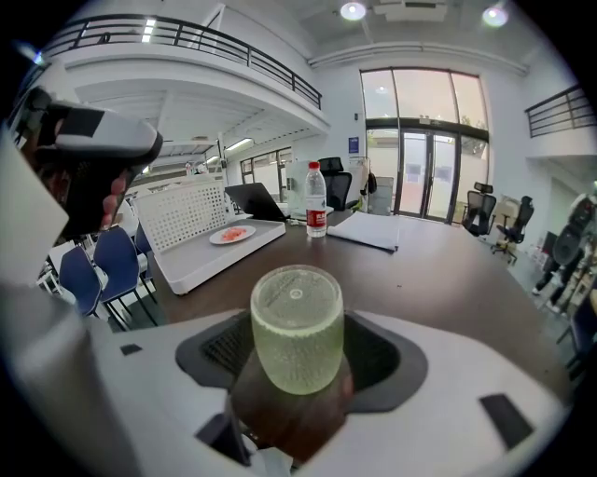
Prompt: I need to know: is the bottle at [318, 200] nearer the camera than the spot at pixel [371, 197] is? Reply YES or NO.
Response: YES

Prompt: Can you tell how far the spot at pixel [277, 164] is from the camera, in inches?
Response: Approximately 195.9 inches.

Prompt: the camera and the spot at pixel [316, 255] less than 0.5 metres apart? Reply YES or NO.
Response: YES

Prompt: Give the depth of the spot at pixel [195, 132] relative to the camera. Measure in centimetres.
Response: Roughly 254.9 centimetres.

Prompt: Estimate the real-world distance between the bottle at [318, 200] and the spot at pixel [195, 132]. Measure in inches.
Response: 172.3 inches or so.

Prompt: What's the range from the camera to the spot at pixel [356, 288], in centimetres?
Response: 23.1 centimetres.

